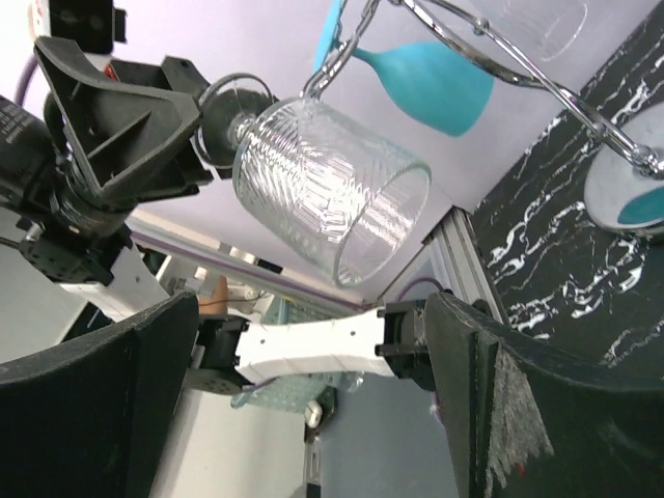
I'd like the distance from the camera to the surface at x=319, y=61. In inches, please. 16.0 inches
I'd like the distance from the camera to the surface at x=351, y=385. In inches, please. 31.3 inches
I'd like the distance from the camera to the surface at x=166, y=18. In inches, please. 20.9 inches
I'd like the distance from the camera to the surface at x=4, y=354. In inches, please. 71.4 inches
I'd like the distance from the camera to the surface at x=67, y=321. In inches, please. 79.3 inches
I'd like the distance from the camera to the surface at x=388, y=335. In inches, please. 17.1 inches
